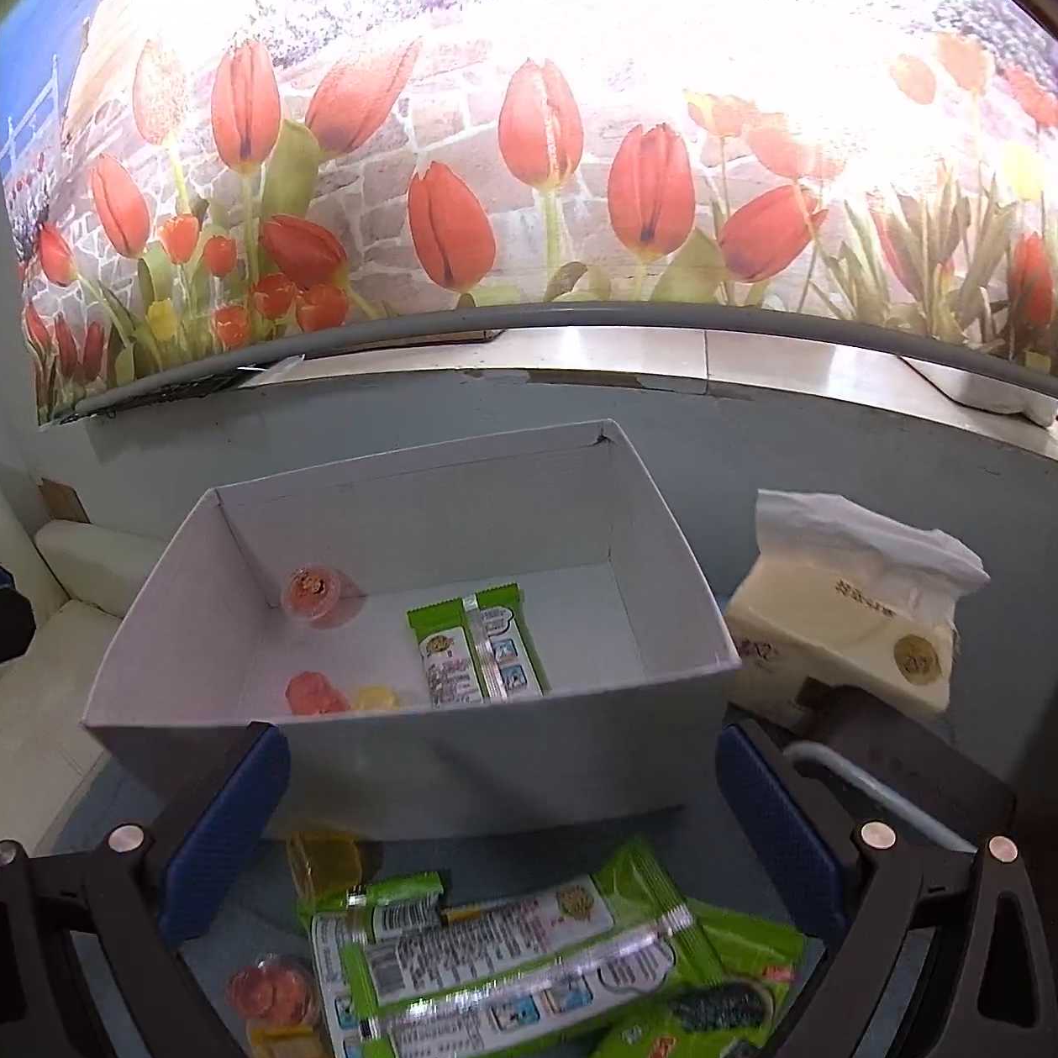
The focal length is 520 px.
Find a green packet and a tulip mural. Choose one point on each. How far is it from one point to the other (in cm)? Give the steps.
Green packet: pixel (476, 648), depth ≈ 31.9 cm
Tulip mural: pixel (219, 188), depth ≈ 30.6 cm
Difference in the image plane ≈ 44.7 cm
Depth difference = 31.9 - 30.6 = 1.3 cm
Distance = √(difference in the image plane² + depth difference²) = √(44.7² + 1.3²) = 44.7 cm
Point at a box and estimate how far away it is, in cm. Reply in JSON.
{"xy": [560, 511], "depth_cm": 35.9}
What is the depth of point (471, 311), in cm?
34.8
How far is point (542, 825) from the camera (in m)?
0.242
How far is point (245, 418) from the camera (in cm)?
52.8
